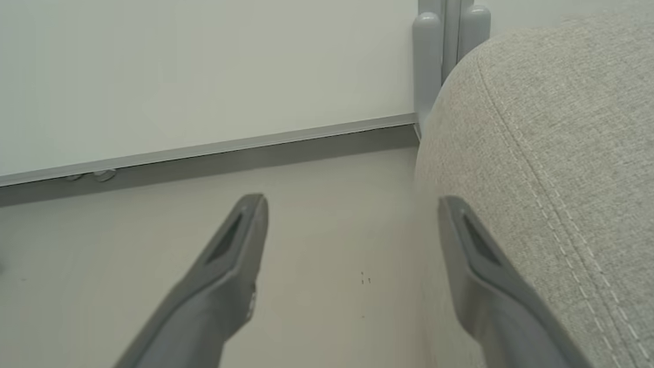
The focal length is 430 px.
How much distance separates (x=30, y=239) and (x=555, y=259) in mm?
797

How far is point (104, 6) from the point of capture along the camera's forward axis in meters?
0.544

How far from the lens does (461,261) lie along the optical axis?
8.8 cm

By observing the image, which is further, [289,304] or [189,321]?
[289,304]

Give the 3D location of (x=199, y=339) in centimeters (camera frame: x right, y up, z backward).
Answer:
(-2.1, -2.6, -7.3)

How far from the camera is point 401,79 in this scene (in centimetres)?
63.6

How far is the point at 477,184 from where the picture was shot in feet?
0.746

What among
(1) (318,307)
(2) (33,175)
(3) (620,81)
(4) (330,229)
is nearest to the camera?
(3) (620,81)

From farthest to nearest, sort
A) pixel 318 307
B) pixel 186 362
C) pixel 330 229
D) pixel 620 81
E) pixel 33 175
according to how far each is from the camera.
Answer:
pixel 33 175, pixel 330 229, pixel 318 307, pixel 620 81, pixel 186 362

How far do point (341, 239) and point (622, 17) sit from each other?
0.428 metres

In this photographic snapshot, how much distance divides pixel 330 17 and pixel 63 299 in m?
0.540

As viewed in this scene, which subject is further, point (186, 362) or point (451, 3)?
point (451, 3)

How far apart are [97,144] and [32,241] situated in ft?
0.649

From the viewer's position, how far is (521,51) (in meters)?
0.262

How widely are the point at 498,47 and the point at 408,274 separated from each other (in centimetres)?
33.4

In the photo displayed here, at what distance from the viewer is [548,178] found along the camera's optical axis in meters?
0.190

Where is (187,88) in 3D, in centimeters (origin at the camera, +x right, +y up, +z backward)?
(-20.4, 14.0, -62.8)

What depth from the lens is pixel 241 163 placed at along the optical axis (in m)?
0.766

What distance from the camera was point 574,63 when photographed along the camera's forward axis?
0.749 feet

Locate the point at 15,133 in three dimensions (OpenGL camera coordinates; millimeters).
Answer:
(-485, 78, -662)

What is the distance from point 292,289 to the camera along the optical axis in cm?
55.4

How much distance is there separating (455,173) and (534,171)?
0.059m

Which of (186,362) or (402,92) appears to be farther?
(402,92)
